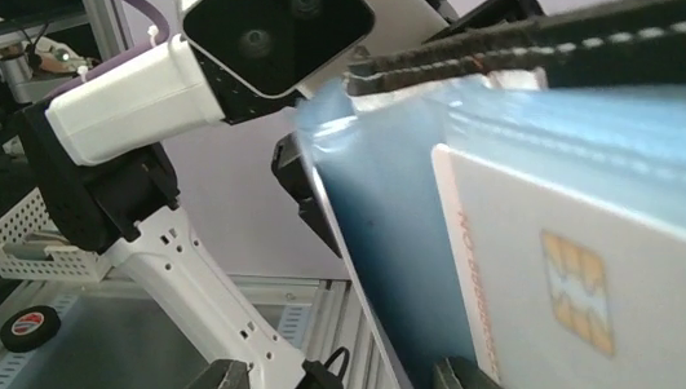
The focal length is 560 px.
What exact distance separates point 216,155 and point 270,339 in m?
0.333

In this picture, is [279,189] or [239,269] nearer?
[279,189]

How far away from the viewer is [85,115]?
1.213 feet

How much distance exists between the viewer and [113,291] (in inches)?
33.96

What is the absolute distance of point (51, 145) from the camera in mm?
395

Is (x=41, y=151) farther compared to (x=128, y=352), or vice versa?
(x=128, y=352)

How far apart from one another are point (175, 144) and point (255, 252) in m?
0.200

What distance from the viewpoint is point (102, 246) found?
1.423ft

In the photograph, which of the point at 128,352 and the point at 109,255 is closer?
the point at 109,255

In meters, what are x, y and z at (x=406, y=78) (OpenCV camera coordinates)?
(0.010, -0.019, 0.092)

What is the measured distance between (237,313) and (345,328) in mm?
297

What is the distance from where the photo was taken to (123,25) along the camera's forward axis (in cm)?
67.1

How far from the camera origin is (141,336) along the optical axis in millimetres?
772

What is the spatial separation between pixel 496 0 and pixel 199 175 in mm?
653

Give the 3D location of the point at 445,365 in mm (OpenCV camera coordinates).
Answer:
(16, 27, 89)

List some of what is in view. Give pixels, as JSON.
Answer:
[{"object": "gold chip", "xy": [578, 291]}]

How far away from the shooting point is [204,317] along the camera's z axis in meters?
0.462

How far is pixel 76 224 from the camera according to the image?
0.432 meters
